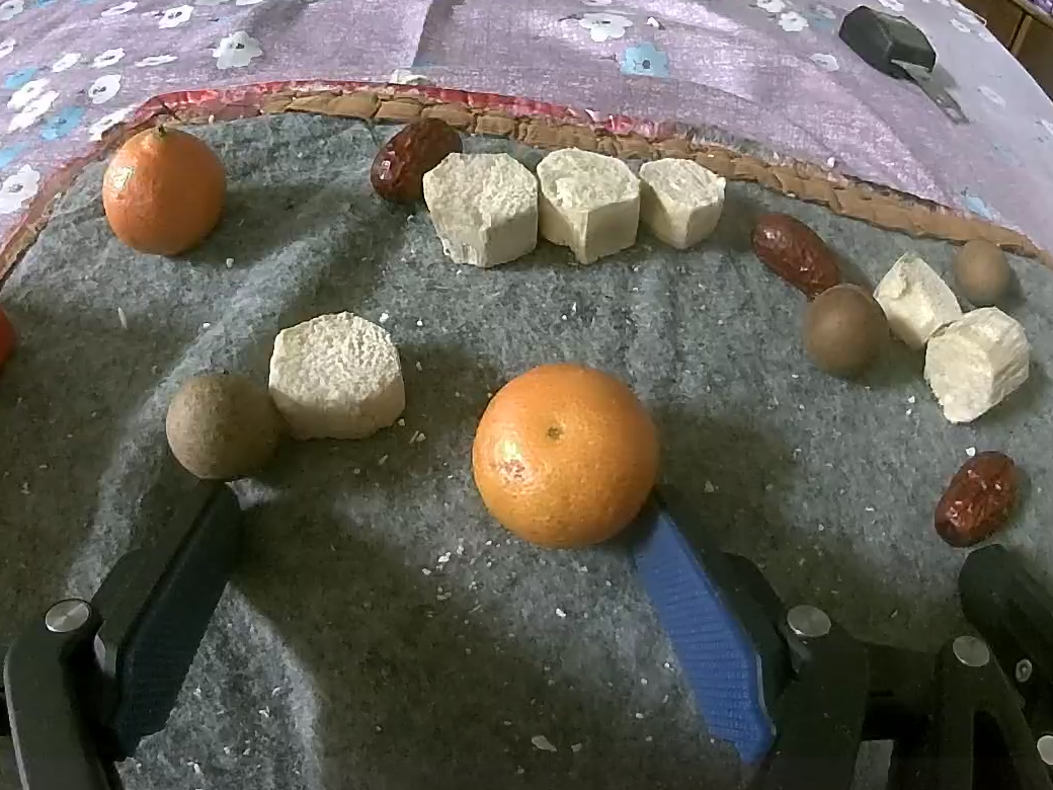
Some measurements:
1. Printed on a clear overhead transparency and flipped over, which side of the smaller orange at (x=164, y=175) would the larger orange at (x=563, y=455) show up on, right or left? Return JSON.
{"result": "left"}
2. Tap the larger orange at (x=563, y=455) on its right side, camera view. Does the larger orange at (x=563, y=455) end up farther or closer, relative to the smaller orange at (x=164, y=175)? Return JSON.
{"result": "closer"}
3. If the photo were flipped upside down, which of the larger orange at (x=563, y=455) or the smaller orange at (x=164, y=175) would end up nearer the top edge? Return JSON.
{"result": "the larger orange"}
